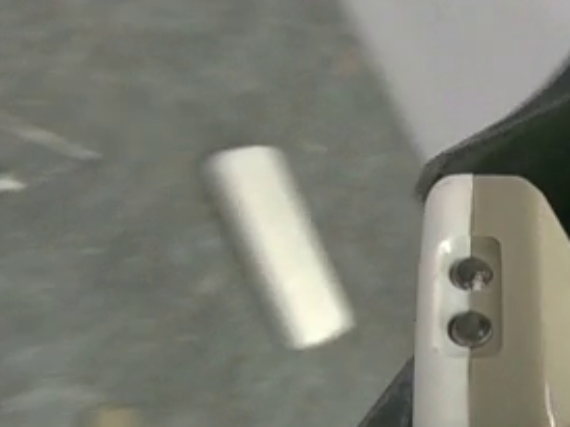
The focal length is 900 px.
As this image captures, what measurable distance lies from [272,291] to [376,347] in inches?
4.43

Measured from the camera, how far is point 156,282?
530 millimetres

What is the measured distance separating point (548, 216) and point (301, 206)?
53.8 cm

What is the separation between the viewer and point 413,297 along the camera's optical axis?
712mm

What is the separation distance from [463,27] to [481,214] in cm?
71.5

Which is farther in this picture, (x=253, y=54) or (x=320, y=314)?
(x=253, y=54)

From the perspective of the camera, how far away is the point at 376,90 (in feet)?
2.594

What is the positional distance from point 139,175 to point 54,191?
5.9cm

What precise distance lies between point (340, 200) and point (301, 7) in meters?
0.169

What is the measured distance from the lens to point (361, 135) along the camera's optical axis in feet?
2.447

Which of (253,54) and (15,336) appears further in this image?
(253,54)

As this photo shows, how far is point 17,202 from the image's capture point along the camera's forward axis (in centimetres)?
48.7

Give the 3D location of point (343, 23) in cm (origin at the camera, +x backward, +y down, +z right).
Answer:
(-79.1, -16.3, 5.2)

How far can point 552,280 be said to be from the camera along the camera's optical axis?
108mm

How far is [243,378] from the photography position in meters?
0.548

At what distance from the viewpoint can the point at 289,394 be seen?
56.9 centimetres

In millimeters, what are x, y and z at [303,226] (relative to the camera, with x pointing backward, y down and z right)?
(-614, 9, 15)

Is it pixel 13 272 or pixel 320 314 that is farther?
pixel 320 314

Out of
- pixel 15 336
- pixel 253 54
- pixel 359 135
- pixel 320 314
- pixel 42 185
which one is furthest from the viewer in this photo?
pixel 359 135

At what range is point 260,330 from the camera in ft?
1.880

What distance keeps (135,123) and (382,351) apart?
0.233 meters

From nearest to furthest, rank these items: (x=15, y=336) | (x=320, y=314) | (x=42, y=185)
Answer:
1. (x=15, y=336)
2. (x=42, y=185)
3. (x=320, y=314)

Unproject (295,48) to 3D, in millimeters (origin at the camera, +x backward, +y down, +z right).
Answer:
(-722, -127, 11)
